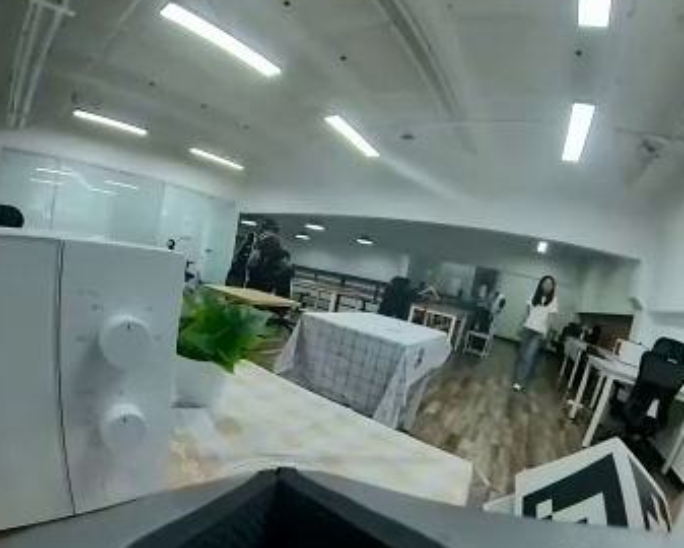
What is the distance between the camera and point column 181, row 41?
3.08 m.

Distance of point column 5, row 388 relative to point column 459, row 106?
4.63 m.

please estimate depth for point column 112, row 132
4.27 m.

Which sits in front relative to the camera, point column 5, row 388 or point column 398, row 94?
Point column 5, row 388.

What depth does the camera see point column 368, row 406 at?
1.42 m.

How far is point column 459, row 106 from where the picture was taken?
3.79 m.

Tell me the distance from the viewpoint to point column 291, row 118.
5.05 m.

